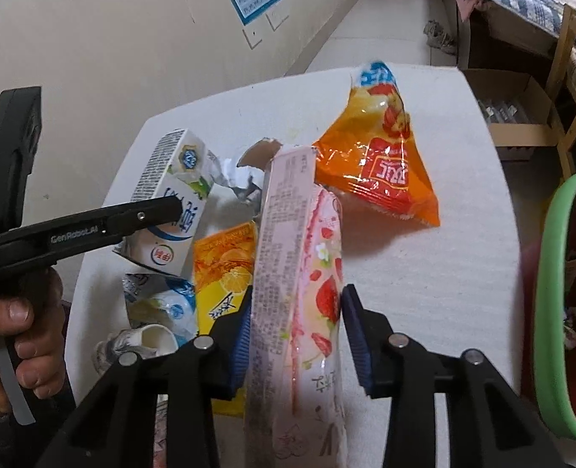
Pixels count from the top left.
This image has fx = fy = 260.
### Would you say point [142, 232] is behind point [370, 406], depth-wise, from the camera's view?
yes

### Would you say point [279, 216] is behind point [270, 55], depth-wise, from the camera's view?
no

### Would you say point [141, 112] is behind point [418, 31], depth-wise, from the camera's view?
no

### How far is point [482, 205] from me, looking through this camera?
0.166 m

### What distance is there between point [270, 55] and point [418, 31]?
0.915 m

